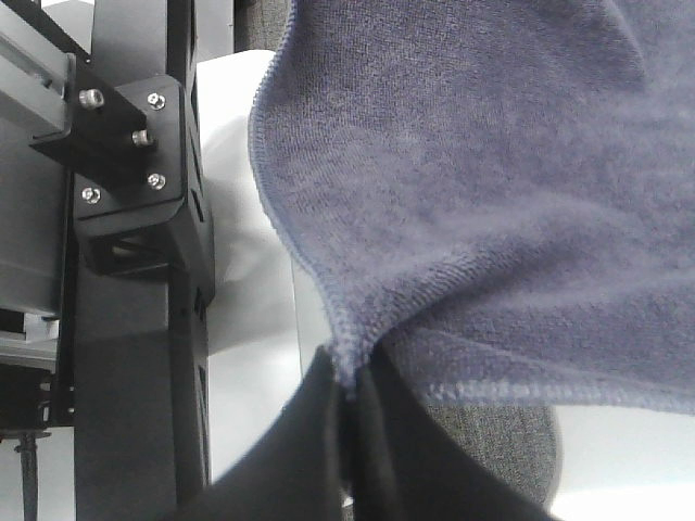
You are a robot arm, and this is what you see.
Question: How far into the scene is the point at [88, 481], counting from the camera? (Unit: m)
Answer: 0.329 m.

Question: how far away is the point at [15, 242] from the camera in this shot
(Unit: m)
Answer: 0.352 m.

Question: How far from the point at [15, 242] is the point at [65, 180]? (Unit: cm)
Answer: 7.1 cm.

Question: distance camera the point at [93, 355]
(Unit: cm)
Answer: 36.5 cm.

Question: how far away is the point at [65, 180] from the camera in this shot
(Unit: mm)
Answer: 406 mm.

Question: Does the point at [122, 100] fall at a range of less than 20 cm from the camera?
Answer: No.

